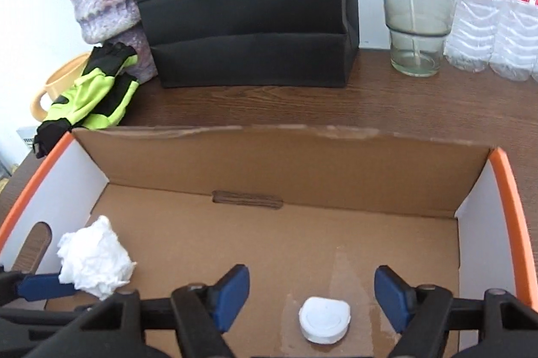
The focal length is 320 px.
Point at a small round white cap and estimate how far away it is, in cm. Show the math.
Pixel: (325, 320)
Edge pixels: (298, 318), (349, 325)
Apparent size = sqrt((349 - 298)**2 + (325 - 318)**2) = 51 px
Real size ~ 2.8 cm
Distance from the camera = focal length * real size / apparent size = 320 * 2.8 / 51 = 17.6 cm
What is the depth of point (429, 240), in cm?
20.0
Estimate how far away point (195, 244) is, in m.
0.219
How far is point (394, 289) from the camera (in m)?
0.099
